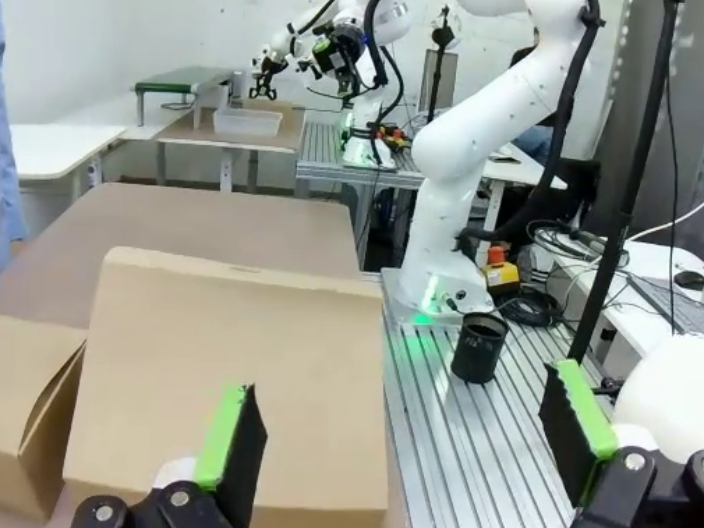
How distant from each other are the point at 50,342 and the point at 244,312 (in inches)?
8.30

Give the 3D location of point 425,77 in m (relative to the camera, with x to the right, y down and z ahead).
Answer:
(0.374, -0.957, 2.452)

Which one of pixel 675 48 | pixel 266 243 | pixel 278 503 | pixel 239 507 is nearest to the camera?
pixel 239 507

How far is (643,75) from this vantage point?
10.448 feet

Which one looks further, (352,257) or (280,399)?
(352,257)

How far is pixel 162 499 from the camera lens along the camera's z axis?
0.09 meters

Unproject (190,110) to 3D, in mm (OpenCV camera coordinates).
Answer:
(-743, -696, 2161)

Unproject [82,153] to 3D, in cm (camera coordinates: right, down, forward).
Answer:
(-77.2, -31.0, 128.4)

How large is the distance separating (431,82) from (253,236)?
1.85 meters

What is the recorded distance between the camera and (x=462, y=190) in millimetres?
905

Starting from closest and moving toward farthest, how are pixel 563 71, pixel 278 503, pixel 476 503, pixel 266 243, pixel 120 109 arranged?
pixel 278 503 → pixel 476 503 → pixel 563 71 → pixel 266 243 → pixel 120 109

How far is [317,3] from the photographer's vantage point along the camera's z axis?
3.12m

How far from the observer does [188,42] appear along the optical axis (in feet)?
10.39

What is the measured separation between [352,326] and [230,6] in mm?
3341

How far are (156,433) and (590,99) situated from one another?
13.433ft

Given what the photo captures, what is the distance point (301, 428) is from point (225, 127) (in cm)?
185.6

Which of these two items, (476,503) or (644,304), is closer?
(476,503)

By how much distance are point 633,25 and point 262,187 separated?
311.0cm

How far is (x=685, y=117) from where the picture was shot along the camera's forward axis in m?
2.68

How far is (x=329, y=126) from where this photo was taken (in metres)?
2.71

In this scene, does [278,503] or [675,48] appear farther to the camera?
[675,48]

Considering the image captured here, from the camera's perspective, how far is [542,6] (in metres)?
0.71

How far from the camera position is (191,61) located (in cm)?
322.3
